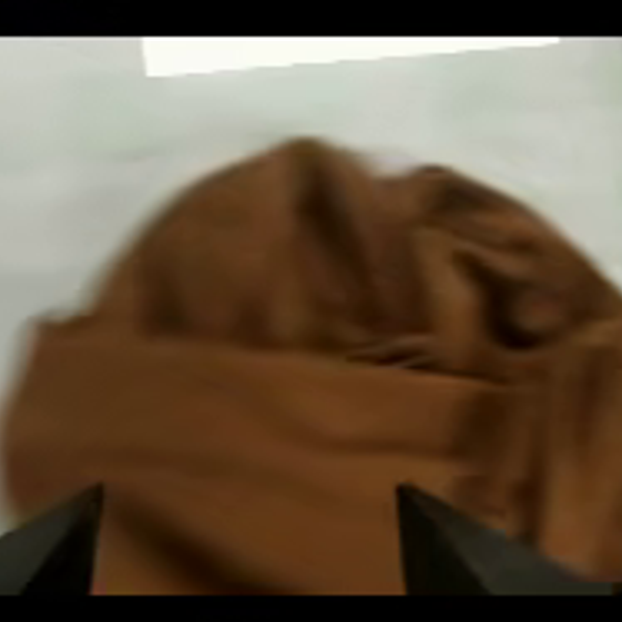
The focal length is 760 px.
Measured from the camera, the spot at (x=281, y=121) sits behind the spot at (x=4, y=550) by 0.201 metres.
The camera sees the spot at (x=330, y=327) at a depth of 0.296 metres.
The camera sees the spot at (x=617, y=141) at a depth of 0.376 metres.
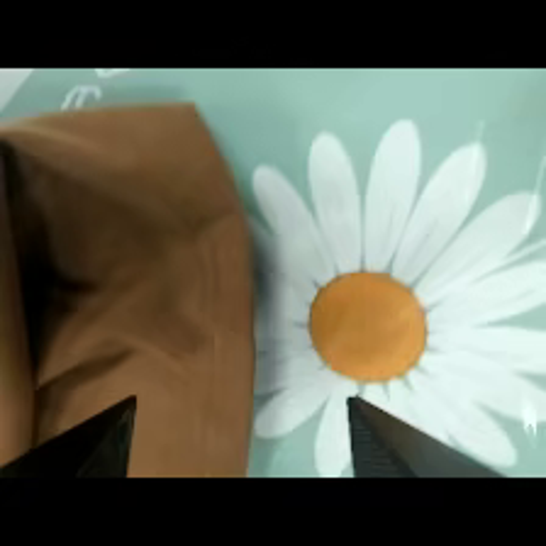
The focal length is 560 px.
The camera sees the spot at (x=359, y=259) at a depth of 0.185 metres.
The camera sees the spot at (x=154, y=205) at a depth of 0.199 metres.
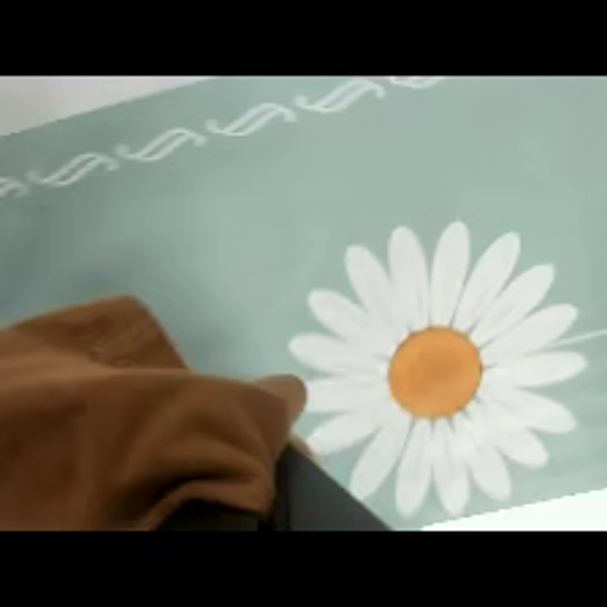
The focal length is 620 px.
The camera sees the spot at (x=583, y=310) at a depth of 0.267 metres.
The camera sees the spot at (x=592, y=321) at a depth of 0.268 metres.
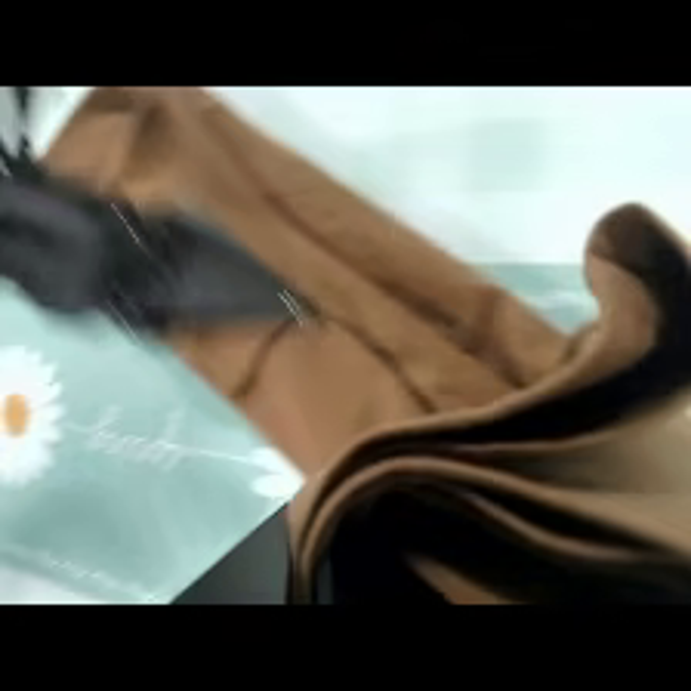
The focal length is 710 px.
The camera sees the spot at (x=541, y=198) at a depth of 0.381 metres.
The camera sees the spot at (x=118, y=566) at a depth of 0.547 metres.
